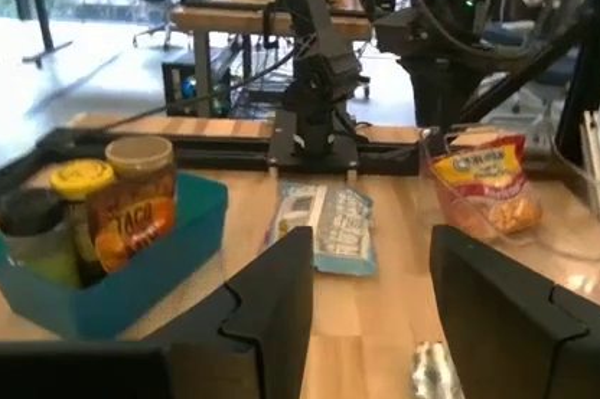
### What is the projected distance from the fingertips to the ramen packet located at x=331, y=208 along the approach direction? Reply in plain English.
The forward offset of the ramen packet located at x=331, y=208 from the gripper's fingertips along the gripper's axis is 350 mm.

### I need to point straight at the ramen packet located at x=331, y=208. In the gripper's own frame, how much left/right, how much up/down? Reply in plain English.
In the gripper frame, pointing the fingers straight at the ramen packet located at x=331, y=208 calls for a shift of 17 mm left and 152 mm down.

